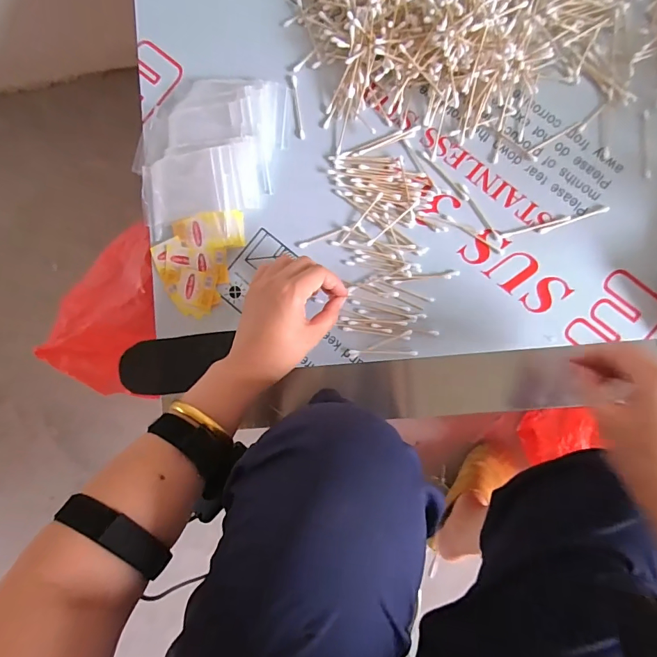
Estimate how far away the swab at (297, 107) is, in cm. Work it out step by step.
Endpoints: (292, 74), (301, 140)
Physical span ~ 7.5 cm
Span in pixels = sqrt((301 - 292)**2 + (140 - 74)**2) = 67 px
Focal length ~ 410 px
Depth = focal length * physical span / span in pixels = 410 * 7.5 / 67 = 45.9 cm
